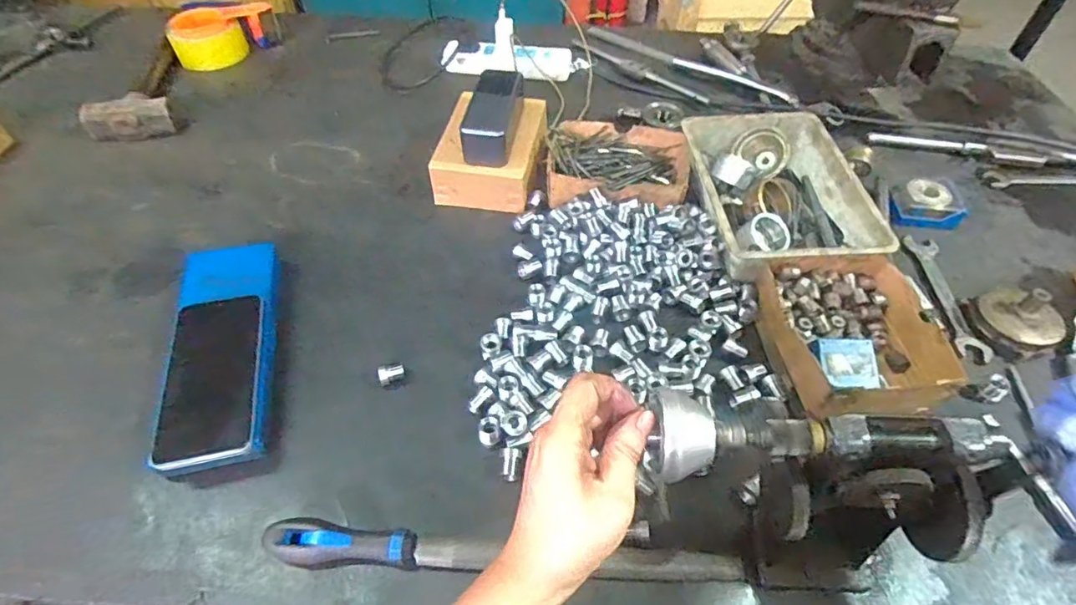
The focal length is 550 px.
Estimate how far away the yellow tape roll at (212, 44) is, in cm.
92.1
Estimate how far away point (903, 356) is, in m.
0.52
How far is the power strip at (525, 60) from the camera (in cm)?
88.8
